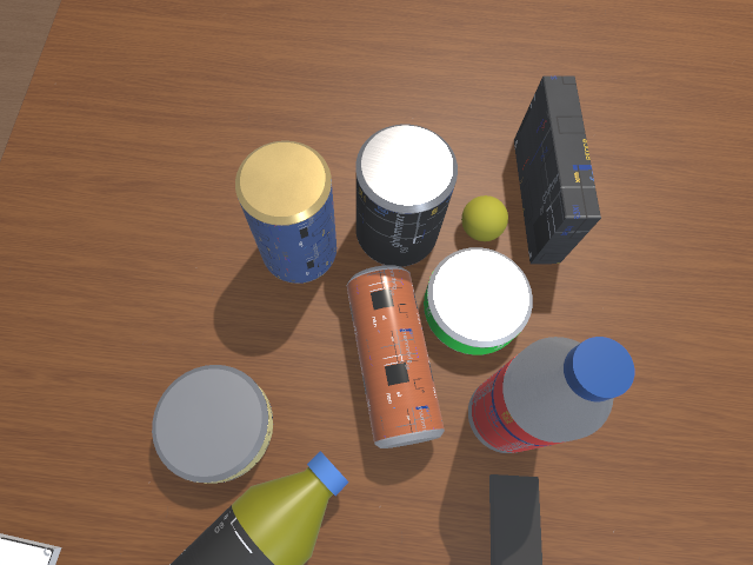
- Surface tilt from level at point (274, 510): 31°
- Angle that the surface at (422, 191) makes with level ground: 0°
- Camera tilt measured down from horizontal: 70°
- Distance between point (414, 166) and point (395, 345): 131 millimetres
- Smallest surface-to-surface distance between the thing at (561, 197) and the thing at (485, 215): 21 millimetres
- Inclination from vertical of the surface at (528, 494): 90°
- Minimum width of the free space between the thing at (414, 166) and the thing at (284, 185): 19 millimetres
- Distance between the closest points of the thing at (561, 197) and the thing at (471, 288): 24 millimetres
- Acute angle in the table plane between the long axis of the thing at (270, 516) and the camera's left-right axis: 45°
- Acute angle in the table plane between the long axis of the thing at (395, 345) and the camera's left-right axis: 80°
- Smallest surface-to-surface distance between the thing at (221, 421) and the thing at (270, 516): 13 millimetres
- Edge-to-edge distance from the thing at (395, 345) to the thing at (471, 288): 9 millimetres
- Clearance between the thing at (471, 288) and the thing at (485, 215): 13 millimetres
